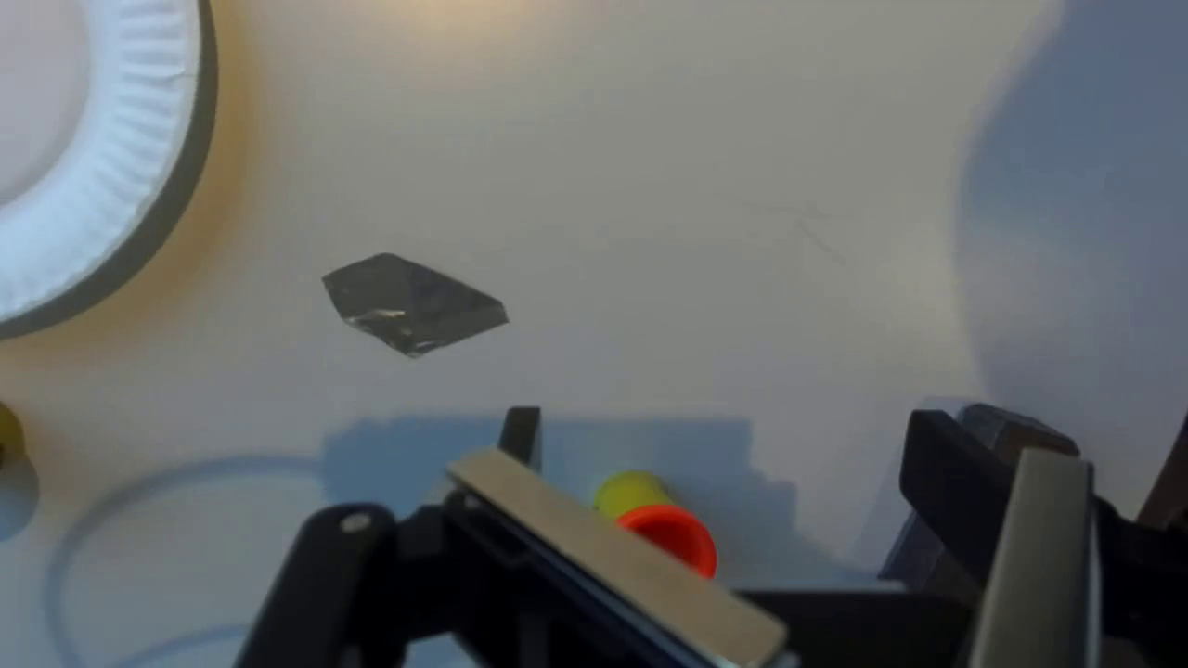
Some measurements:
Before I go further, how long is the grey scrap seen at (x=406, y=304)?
6.2 cm

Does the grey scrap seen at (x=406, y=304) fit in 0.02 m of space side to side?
no

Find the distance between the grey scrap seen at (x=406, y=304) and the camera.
28.9 cm

